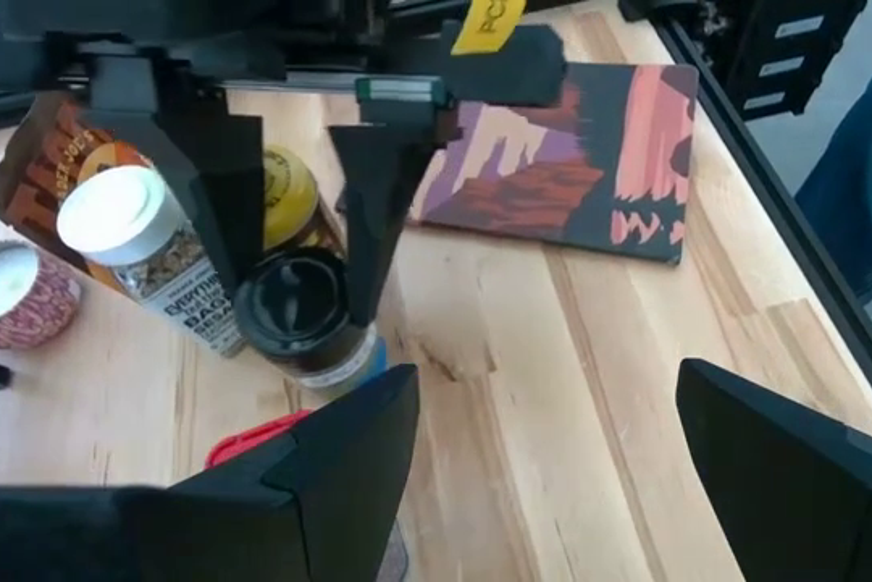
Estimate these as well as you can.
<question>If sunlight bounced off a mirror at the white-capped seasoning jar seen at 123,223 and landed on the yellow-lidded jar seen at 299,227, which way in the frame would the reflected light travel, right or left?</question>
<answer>right</answer>
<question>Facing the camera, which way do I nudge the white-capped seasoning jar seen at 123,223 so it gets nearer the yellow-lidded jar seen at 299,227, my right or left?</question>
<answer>left</answer>
